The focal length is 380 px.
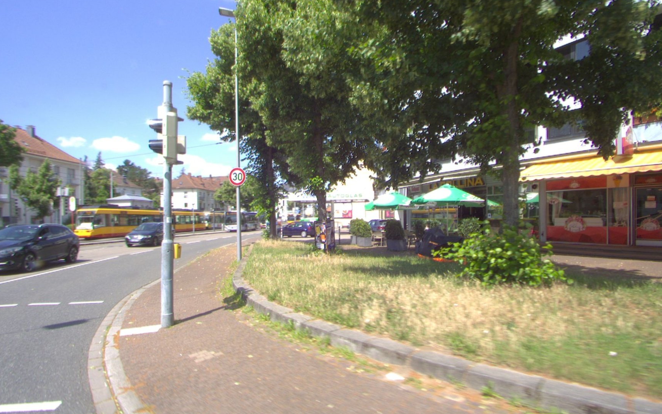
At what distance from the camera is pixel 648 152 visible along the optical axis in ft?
42.1

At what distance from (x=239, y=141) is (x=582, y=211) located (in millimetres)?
16640

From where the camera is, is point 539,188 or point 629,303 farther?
point 539,188

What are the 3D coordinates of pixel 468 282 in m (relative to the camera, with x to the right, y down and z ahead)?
(2.31, 1.23, 6.35)

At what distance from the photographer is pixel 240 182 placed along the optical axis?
502 inches

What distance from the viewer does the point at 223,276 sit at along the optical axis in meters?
9.38

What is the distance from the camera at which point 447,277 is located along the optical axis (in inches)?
300

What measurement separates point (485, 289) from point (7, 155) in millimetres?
38395

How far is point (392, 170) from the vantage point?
8.31 m

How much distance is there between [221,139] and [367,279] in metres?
15.8

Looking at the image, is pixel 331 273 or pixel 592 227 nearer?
pixel 331 273

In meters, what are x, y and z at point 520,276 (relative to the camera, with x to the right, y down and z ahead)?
(3.03, 1.08, 6.09)

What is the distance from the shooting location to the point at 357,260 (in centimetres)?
1111

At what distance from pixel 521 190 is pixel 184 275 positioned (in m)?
8.17

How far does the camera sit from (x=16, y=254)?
11.1 meters

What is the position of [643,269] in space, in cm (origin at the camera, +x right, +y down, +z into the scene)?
(863, 166, 1059)

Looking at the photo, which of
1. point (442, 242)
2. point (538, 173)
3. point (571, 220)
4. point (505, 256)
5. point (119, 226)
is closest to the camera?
point (505, 256)

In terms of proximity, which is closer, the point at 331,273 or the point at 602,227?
the point at 331,273

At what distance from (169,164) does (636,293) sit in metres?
7.06

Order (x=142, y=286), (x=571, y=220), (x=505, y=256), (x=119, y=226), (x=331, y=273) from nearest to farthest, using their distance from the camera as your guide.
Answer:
(x=505, y=256) < (x=331, y=273) < (x=142, y=286) < (x=571, y=220) < (x=119, y=226)

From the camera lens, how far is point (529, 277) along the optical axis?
236 inches

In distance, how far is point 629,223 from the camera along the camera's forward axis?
1402cm

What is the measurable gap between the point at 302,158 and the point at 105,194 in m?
74.8
